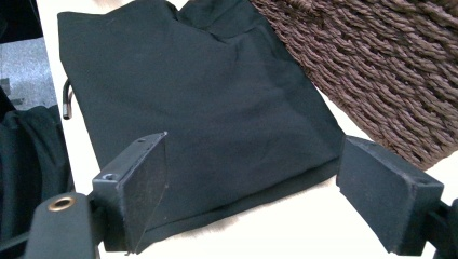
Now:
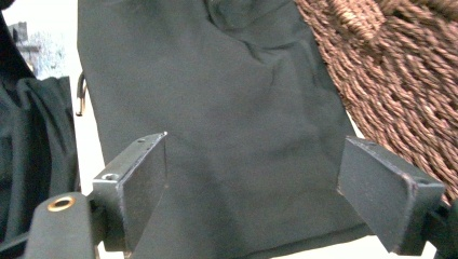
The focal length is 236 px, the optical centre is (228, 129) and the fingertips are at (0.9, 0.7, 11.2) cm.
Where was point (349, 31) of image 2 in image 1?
[294, 8]
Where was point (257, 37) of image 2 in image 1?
[221, 30]
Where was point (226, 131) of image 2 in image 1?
[202, 101]
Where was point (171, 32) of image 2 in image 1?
[144, 35]
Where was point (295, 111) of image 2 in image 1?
[261, 79]
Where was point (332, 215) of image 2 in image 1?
[307, 155]
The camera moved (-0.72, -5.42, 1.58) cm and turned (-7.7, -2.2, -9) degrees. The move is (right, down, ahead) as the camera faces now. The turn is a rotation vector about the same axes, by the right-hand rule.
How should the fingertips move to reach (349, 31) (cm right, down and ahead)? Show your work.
In image 1: (294, 8)
Lens distortion: small
With the camera's turn undone = (294, 8) rotated by (7.7, 2.2, 9) degrees = (332, -23)
Shift in y = -23 - 31 = -54 px
Pixels from centre = -23 - 129 = -152 px
Depth = (focal length · move down - pixels from centre · move ahead) / shift = (236 · (-5.42) - (-152) · 1.58) / (-54) = (-1279.12 - (-240.16)) / (-54) = -1038.96 / (-54) = 19.2 cm
Right of the camera = (x - centre x) · depth / focal length = (349 - 228) · 19.2 / 236 = 9.8 cm
Down from the camera = (y - centre y) · depth / focal length = (31 - 129) · 19.2 / 236 = -8.0 cm
Offset = (right, down, depth) - fingertips = (9.8, -8.0, 19.2) - (0.9, 0.7, 11.2) = (8.9, -8.7, 8.0) cm
Between the fingers? no
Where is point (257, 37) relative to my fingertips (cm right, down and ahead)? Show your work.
In image 1: (221, 30)
Lens distortion: small
With the camera's turn undone = (221, 30) rotated by (7.7, 2.2, 9) degrees = (249, -9)
Shift in y = -9 - 37 = -46 px
Pixels from centre = -9 - 129 = -138 px
Depth = (focal length · move down - pixels from centre · move ahead) / shift = (236 · (-5.42) - (-138) · 1.58) / (-46) = (-1279.12 - (-218.04)) / (-46) = -1061.08 / (-46) = 23.1 cm
Right of the camera = (x - centre x) · depth / focal length = (257 - 228) · 23.1 / 236 = 2.8 cm
Down from the camera = (y - centre y) · depth / focal length = (37 - 129) · 23.1 / 236 = -9.0 cm
Offset = (right, down, depth) - fingertips = (2.8, -9.0, 23.1) - (0.9, 0.7, 11.2) = (1.9, -9.7, 11.9) cm
Between the fingers? no
